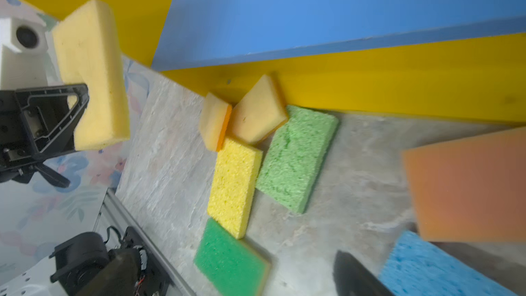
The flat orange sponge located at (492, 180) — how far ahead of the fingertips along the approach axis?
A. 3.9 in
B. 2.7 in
B
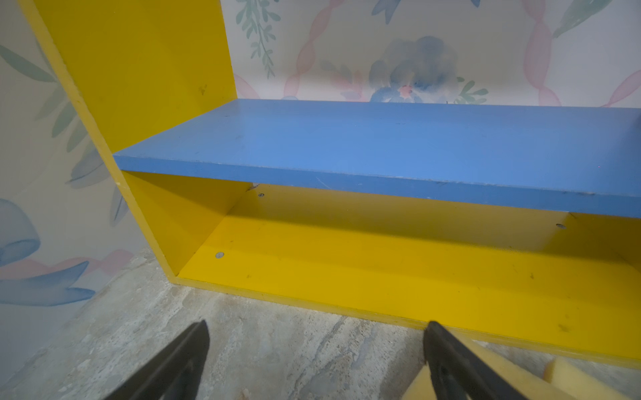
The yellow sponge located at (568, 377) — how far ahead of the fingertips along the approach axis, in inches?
0.7 in
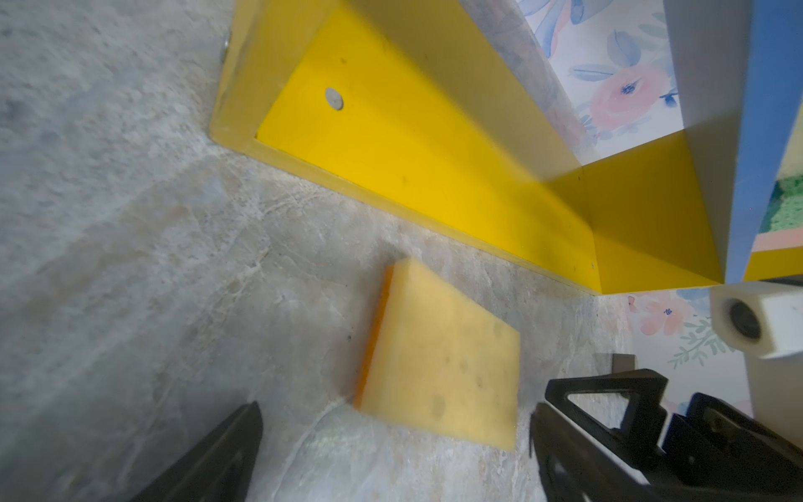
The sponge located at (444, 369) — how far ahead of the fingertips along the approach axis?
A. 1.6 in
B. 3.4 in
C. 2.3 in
A
